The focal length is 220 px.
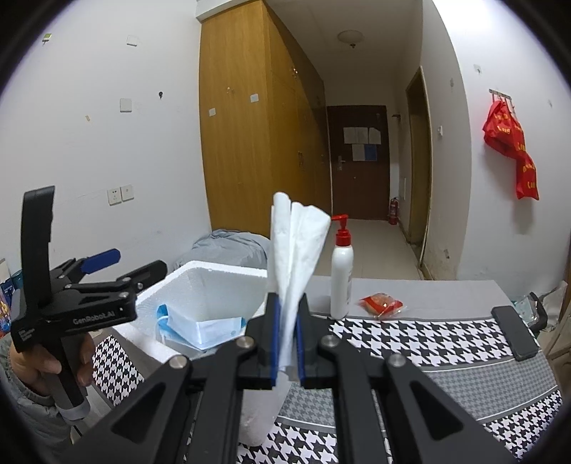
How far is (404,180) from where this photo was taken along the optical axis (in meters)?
2.836

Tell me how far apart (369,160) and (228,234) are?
9.499 ft

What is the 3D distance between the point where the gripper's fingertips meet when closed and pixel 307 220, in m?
0.056

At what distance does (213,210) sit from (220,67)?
1185 millimetres

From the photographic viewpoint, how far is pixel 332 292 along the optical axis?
15.48 inches

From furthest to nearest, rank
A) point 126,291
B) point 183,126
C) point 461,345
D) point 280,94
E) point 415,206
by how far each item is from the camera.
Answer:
point 415,206 → point 280,94 → point 183,126 → point 461,345 → point 126,291

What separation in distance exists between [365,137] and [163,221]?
3376mm

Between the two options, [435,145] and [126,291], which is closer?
[126,291]

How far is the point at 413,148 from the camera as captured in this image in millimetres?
2163

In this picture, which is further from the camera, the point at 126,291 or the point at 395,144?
the point at 395,144

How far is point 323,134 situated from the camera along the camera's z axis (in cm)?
305.0

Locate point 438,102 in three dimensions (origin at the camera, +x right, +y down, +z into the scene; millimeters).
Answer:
(1215, -1125, 1151)

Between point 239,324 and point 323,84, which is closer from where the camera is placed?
point 239,324

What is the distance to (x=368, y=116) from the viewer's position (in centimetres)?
309.2

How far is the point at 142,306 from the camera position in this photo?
21.8cm

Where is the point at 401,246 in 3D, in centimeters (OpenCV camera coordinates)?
(149.4, 4.0, 255.1)

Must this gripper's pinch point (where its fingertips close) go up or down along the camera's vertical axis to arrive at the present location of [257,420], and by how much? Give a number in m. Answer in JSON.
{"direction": "down", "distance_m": 0.146}

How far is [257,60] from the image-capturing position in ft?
3.712

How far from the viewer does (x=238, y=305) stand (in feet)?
0.985

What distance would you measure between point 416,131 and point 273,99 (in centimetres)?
185.6

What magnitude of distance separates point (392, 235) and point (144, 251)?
9.864ft

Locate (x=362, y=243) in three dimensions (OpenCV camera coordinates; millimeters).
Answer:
(995, 8, 2750)

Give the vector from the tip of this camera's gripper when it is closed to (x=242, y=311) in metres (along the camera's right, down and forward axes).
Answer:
(-0.064, 0.063, 0.171)

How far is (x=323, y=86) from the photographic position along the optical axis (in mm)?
3003

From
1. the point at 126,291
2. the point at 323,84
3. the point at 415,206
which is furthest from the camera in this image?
the point at 323,84

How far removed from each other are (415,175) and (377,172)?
1.196 meters

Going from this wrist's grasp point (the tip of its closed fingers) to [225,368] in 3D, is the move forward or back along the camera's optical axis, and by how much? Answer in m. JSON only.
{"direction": "back", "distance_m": 0.068}
